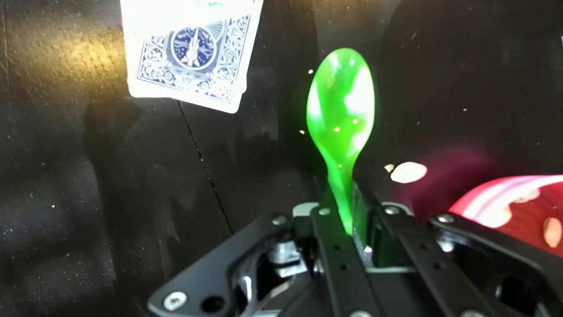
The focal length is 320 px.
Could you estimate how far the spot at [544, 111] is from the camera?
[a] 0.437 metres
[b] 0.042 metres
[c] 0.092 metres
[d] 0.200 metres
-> [d] 0.200 metres
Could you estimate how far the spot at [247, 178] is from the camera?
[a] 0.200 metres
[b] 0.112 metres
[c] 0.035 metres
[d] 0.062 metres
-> [a] 0.200 metres
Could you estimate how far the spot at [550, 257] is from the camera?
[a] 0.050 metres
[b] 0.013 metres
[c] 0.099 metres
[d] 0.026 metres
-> [c] 0.099 metres
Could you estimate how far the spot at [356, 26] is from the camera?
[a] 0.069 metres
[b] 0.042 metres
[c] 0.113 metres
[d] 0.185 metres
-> [d] 0.185 metres
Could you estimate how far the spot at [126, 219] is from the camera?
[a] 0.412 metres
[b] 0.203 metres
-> [b] 0.203 metres
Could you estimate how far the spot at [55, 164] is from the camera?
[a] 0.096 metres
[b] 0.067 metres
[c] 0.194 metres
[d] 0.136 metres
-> [c] 0.194 metres
